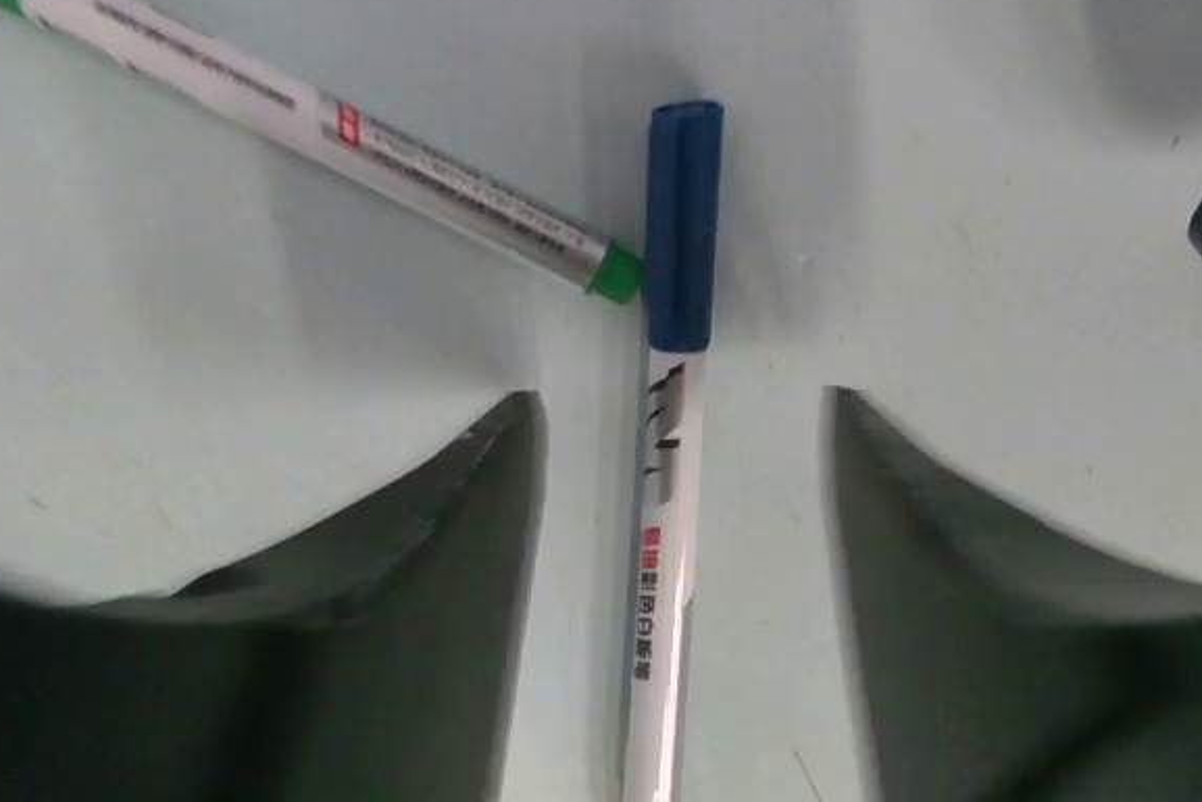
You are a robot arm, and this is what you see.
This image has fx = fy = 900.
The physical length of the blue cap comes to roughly 4.2cm.
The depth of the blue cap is 14.5cm.
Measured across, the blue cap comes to 1.1cm.
